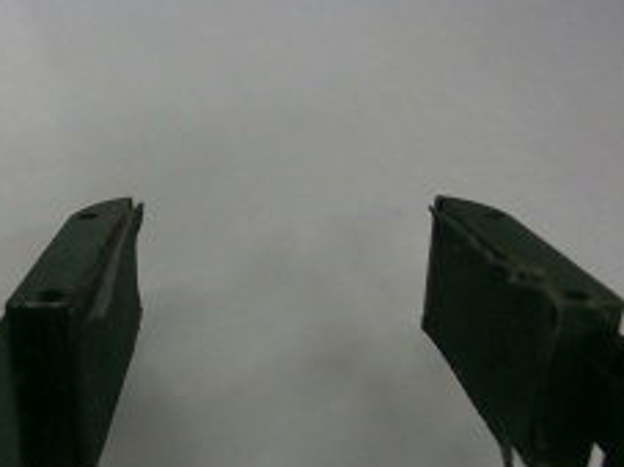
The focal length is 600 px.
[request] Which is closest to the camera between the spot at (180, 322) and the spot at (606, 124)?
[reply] That's the spot at (180, 322).
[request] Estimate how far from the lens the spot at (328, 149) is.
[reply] I'd say 0.150 m.
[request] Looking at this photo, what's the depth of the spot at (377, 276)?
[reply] Its depth is about 0.133 m.
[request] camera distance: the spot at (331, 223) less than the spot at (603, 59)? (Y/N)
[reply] Y
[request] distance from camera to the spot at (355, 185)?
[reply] The camera is 0.146 m from the spot at (355, 185).
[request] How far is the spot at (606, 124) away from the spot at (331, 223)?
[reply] About 0.101 m, straight-line.
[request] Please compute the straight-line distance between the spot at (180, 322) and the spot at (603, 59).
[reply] It comes to 0.171 m.
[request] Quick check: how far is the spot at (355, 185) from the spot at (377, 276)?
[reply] Looks like 0.025 m.
